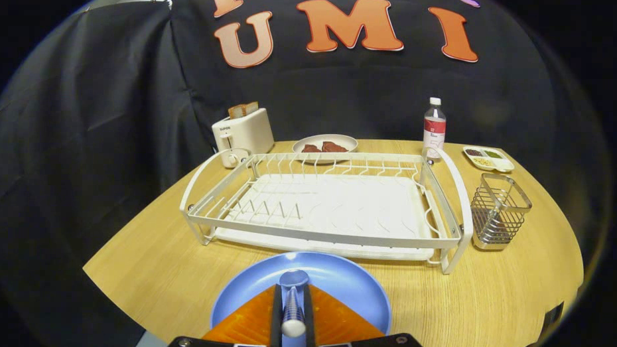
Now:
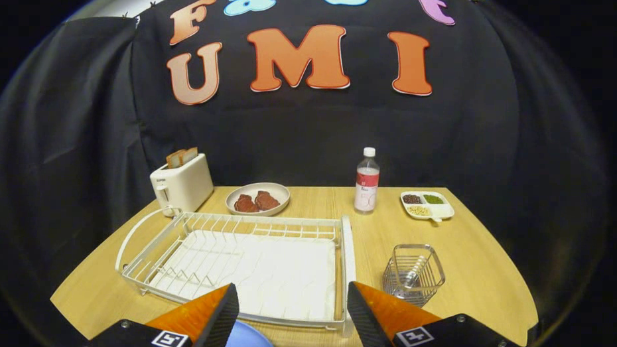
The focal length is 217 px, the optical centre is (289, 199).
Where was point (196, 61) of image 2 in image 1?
[246, 29]
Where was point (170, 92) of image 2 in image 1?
[221, 58]
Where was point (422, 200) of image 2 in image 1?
[483, 154]
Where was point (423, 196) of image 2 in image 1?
[483, 151]
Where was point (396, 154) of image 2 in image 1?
[452, 112]
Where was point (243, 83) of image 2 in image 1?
[299, 45]
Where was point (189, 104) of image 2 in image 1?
[242, 67]
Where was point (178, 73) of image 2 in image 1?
[228, 40]
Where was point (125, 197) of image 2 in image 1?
[176, 160]
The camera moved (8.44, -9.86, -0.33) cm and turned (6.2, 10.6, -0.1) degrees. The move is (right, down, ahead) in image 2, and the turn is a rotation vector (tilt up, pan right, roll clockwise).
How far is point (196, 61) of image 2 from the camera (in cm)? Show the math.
In image 1: (246, 29)
Lens distortion: too large to triangulate
Depth by eye ≈ 63.5 cm
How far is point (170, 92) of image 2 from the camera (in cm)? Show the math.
In image 1: (221, 58)
Lens distortion: too large to triangulate
Depth by eye ≈ 72.7 cm
